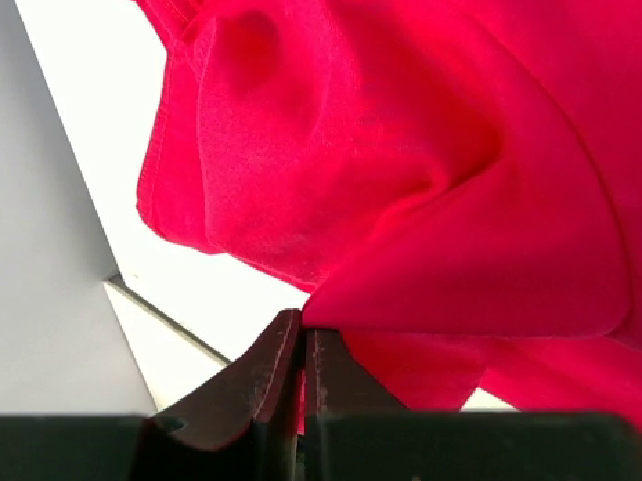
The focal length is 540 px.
Input: How much further from the lens than point (253, 134) is point (90, 231)? Roughly is fine.
Output: approx. 0.35 metres
Input: How much further from the lens than point (331, 307) is point (211, 28)? Roughly is fine.
Output: approx. 0.05 metres
Input: How much further from the lens than point (512, 130) is point (38, 313)? Roughly is fine.
Output: approx. 0.37 metres
Input: Compute the norm of the vector from point (379, 212) to point (253, 134). Roughly is fine.
Output: approx. 0.05 metres
Input: How far off is point (379, 212) from whoever took this picture? Roughly is fine.
Output: approx. 0.16 metres
